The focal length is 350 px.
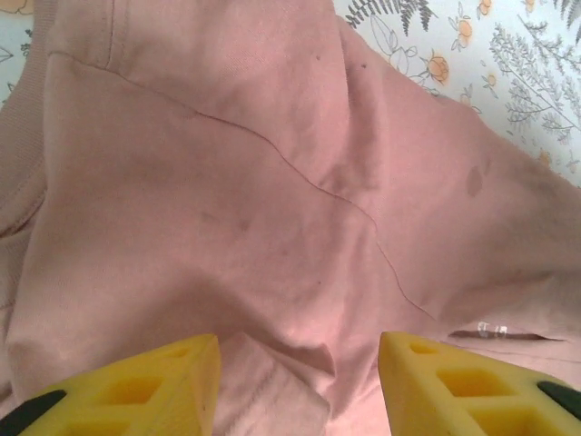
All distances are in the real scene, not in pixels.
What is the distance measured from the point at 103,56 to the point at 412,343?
0.478 feet

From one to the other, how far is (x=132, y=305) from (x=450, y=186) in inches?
7.99

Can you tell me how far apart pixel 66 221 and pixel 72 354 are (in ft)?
0.159

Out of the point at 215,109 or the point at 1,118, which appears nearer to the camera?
the point at 1,118

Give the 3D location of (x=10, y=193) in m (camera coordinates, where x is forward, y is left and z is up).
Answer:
(0.125, 0.101, 0.009)

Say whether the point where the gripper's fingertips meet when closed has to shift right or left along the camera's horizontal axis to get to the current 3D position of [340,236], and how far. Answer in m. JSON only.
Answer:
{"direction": "right", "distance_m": 0.023}

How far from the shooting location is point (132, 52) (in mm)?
138

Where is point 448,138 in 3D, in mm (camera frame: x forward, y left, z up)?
(231, -101, 53)

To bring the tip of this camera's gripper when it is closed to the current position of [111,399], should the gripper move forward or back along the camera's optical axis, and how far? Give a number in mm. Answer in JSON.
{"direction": "back", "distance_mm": 26}

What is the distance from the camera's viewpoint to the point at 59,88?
129mm

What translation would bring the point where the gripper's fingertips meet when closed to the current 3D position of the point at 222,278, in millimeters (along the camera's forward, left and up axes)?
(60, 33, 8)

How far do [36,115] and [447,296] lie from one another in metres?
0.239

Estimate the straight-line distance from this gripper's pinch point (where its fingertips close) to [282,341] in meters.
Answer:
0.077

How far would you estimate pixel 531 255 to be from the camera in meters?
0.280

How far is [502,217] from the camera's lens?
263 millimetres

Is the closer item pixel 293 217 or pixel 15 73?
pixel 15 73

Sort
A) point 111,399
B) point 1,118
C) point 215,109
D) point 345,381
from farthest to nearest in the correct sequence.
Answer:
point 345,381
point 215,109
point 1,118
point 111,399

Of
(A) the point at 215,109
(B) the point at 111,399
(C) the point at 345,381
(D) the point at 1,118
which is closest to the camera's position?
(B) the point at 111,399

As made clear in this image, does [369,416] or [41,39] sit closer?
[41,39]

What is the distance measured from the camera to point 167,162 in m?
0.147

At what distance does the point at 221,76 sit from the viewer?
154mm

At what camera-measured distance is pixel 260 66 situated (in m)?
0.160

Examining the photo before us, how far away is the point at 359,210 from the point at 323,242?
0.088ft

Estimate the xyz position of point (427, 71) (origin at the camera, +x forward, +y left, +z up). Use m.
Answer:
(0.228, -0.087, 0.096)

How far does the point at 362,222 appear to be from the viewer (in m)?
0.190

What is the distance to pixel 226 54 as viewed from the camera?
0.501 feet

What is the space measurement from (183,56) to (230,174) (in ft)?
0.172
